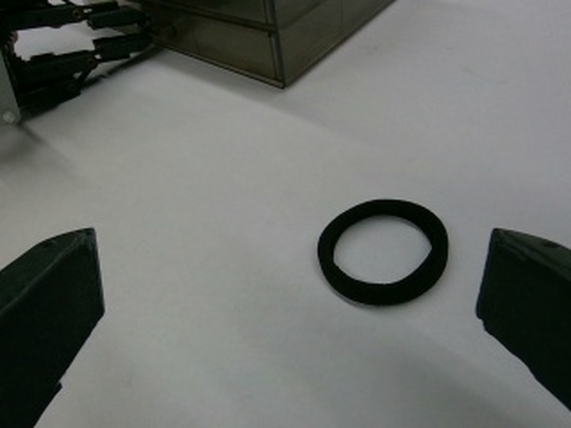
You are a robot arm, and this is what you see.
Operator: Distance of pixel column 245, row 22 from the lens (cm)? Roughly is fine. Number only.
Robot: 21
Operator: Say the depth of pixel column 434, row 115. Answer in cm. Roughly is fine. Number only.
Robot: 20
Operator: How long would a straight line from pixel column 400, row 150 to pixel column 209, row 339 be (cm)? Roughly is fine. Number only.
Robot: 12
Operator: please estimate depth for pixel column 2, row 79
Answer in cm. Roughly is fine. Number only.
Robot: 20
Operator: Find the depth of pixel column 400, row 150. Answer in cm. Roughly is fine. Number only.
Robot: 19
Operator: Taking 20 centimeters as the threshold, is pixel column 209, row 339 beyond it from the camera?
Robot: No.
